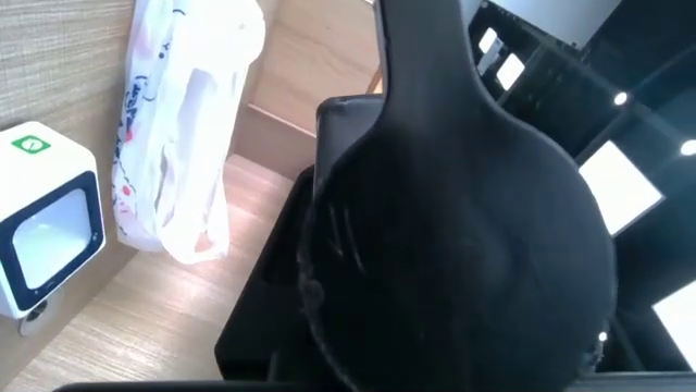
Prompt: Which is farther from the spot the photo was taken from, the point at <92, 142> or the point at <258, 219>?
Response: point at <258, 219>

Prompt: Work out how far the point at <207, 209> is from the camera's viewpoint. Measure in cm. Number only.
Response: 54.0

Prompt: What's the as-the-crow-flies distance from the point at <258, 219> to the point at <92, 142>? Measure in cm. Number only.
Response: 42.8

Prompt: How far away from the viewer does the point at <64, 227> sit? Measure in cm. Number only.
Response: 27.9

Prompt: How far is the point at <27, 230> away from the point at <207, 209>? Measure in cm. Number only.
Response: 29.6

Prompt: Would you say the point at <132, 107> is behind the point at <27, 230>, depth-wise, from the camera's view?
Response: yep

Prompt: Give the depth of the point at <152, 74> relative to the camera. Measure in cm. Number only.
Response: 34.8

